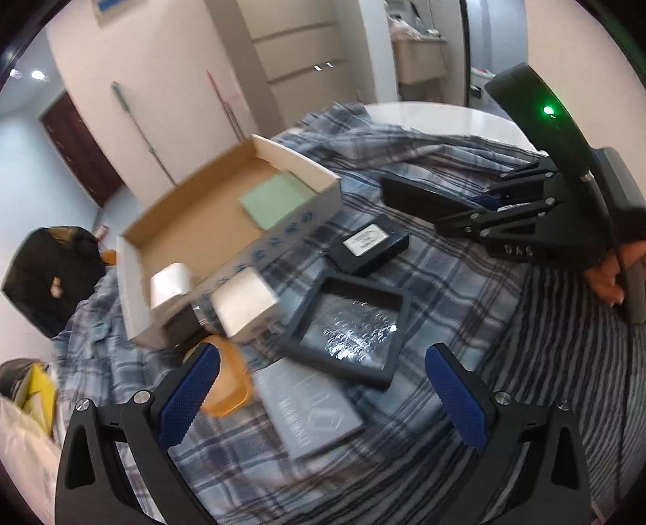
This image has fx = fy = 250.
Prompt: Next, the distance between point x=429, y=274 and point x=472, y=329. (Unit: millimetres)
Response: 56 mm

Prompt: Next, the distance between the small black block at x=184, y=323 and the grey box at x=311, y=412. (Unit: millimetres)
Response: 121 mm

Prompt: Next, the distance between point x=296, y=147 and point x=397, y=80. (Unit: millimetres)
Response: 1732 mm

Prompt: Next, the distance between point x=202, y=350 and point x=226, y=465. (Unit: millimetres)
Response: 114 mm

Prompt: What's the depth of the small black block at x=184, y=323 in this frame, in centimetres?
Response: 17.5 cm

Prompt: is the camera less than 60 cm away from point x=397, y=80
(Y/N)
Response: N

